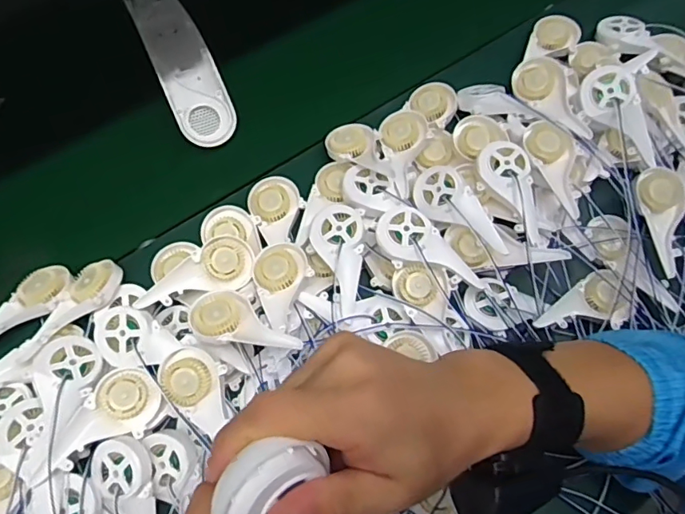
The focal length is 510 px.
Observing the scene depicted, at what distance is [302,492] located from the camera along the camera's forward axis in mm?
192

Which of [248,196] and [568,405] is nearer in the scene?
[568,405]

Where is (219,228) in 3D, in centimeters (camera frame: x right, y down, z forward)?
(-10.2, -2.4, 42.4)

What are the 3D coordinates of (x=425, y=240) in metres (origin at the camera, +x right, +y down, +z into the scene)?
(0.065, -0.013, 0.395)

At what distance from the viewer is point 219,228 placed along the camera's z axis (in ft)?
1.391

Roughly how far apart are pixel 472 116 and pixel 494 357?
9.92 inches

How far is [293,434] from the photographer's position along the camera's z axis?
199 millimetres

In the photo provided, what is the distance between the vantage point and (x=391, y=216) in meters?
0.408

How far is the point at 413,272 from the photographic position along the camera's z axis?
0.406 metres

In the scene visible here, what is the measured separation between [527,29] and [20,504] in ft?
1.971

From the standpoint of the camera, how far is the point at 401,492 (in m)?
0.211

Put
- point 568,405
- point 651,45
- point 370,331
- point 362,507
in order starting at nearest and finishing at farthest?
point 362,507, point 568,405, point 370,331, point 651,45

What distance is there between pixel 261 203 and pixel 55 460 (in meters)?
0.237

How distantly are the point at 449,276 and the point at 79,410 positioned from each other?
0.284 m

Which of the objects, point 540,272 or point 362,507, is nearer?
point 362,507

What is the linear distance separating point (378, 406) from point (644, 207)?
337mm

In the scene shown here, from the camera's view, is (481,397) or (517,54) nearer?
(481,397)

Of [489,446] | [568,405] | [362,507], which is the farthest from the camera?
[568,405]

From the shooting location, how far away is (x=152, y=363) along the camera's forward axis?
1.202 feet

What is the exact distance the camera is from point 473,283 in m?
0.395

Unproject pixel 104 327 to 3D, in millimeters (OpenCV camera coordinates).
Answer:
(-175, 52, 375)

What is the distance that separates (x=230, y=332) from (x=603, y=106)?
35.9 cm

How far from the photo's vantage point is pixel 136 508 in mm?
341
